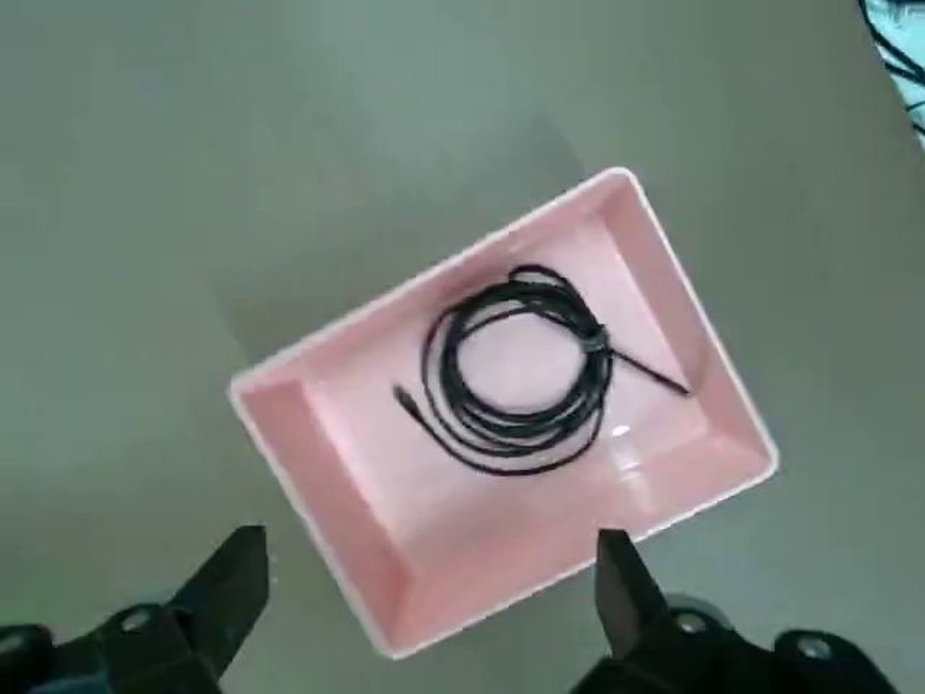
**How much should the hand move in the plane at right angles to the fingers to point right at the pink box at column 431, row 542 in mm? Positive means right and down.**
-29, 168

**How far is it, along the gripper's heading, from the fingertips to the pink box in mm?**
344

